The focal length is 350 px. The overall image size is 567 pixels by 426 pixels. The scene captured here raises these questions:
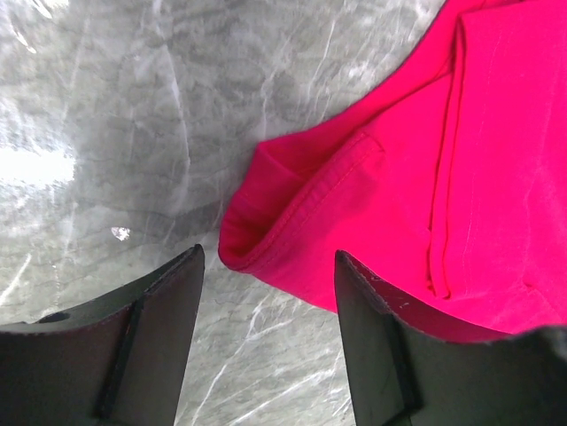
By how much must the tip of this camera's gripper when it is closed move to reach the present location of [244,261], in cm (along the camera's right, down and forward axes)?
(-1.1, 0.2, 0.2)

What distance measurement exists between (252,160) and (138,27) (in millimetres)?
63

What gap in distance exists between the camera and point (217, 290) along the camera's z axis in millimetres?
177

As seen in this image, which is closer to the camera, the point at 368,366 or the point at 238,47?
the point at 368,366

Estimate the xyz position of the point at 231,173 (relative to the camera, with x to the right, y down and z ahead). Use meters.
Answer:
(-0.021, -0.018, 0.148)

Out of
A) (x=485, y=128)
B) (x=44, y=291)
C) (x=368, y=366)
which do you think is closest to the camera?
(x=368, y=366)

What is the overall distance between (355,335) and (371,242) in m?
0.085

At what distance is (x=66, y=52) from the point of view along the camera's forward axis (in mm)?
107

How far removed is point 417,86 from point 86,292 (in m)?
0.174

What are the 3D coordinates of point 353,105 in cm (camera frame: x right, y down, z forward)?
(3.2, -4.8, 15.2)

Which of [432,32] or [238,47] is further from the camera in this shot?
[432,32]

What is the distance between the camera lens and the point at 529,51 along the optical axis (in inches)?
6.33

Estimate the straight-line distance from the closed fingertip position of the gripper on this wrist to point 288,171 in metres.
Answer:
0.038

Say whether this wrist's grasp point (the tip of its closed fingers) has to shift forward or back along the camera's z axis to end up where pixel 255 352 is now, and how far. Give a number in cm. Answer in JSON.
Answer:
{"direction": "forward", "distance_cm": 6.3}

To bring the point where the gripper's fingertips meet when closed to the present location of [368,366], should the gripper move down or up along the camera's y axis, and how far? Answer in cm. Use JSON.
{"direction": "down", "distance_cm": 2.2}

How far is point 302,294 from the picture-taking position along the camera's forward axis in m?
0.183

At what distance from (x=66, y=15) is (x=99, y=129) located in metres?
0.035

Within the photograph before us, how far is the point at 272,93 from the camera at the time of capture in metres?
0.137

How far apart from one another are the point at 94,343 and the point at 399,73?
0.150m

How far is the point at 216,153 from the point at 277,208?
3.7 centimetres

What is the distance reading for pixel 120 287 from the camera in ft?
0.319

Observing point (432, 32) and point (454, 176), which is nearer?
point (432, 32)

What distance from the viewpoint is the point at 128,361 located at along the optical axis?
0.078m

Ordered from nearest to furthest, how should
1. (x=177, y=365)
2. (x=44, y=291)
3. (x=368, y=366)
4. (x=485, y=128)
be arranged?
(x=368, y=366), (x=177, y=365), (x=44, y=291), (x=485, y=128)

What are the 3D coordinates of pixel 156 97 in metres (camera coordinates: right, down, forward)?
(-0.045, -0.042, 0.122)

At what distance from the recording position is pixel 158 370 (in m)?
0.097

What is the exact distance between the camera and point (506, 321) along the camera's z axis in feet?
0.999
